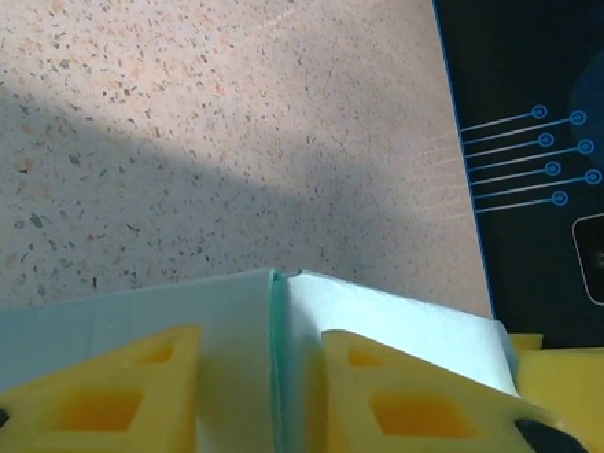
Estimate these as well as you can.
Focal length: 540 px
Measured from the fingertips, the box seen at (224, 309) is 0.5 inches away.
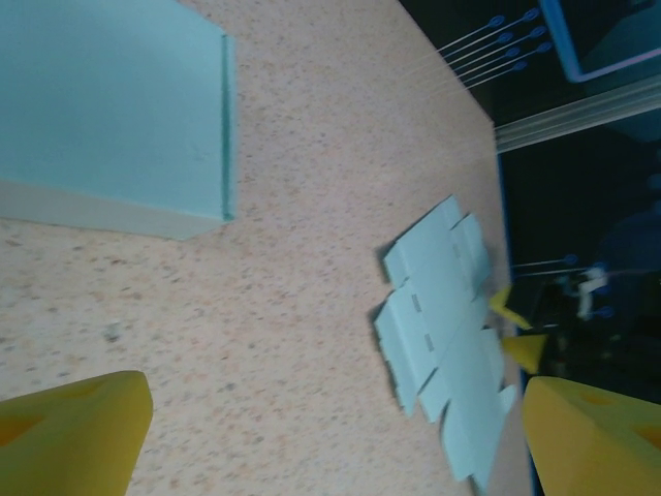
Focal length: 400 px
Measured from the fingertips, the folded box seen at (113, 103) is 5.5 inches away.
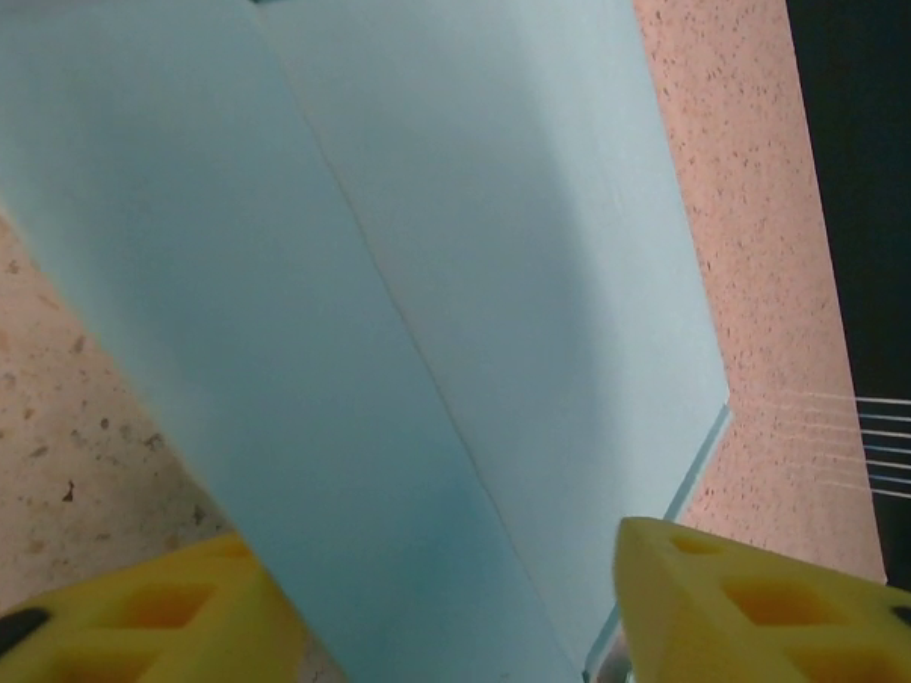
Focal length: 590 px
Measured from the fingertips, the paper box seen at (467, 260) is 1.8 inches away.
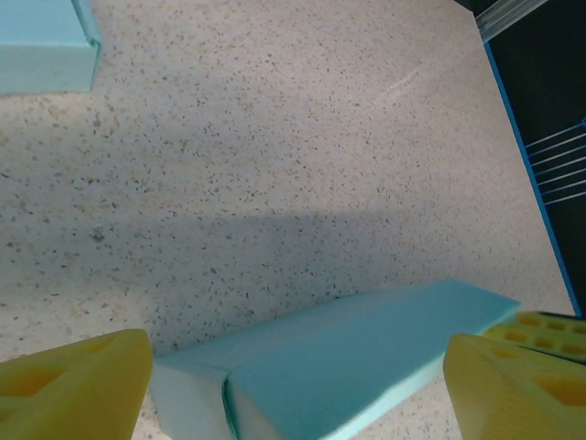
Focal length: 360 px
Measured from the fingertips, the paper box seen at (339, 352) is 2.0 inches away.
